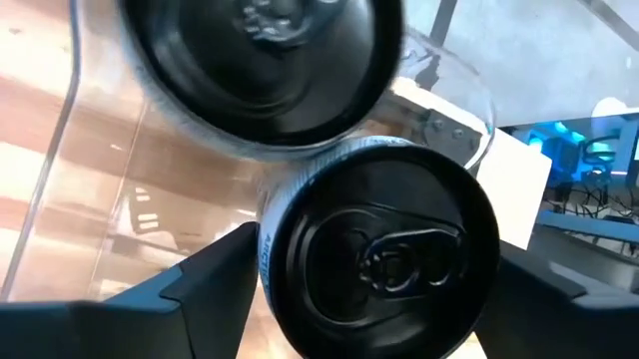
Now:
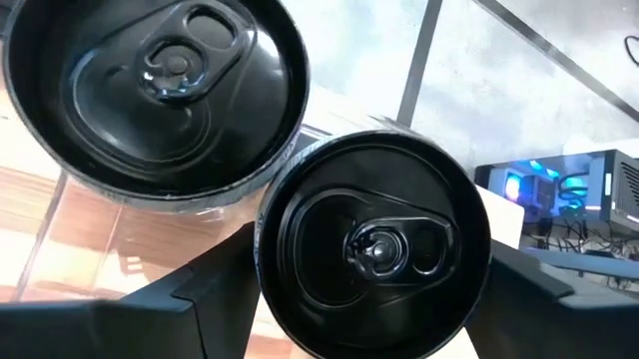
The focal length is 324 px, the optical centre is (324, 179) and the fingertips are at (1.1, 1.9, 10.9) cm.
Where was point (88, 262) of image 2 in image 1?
[105, 182]
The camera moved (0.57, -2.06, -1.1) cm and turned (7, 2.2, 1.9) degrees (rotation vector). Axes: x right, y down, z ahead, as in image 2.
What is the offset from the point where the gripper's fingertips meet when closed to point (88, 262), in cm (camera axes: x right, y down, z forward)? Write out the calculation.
Match in image 1: (105, 182)
Lens distortion: small
Without the rotation = (105, 182) rotated by (-7, -2.2, -1.9) degrees = (85, 230)
Shift in y = 230 - 262 = -32 px
Pixels from centre = 230 - 179 = 51 px
Depth = (focal length · move down - pixels from centre · move ahead) / shift = (324 · (-2.06) - 51 · (-1.1)) / (-32) = (-667.44 - (-56.1)) / (-32) = -611.34 / (-32) = 19.1 cm
Right of the camera ≈ -14.2 cm
Down from the camera ≈ 5.0 cm
Offset = (right, down, depth) - fingertips = (-14.2, 5.0, 19.1) - (1.1, 1.9, 10.9) = (-15.3, 3.1, 8.2) cm
Is that point where the fingertips would close? no
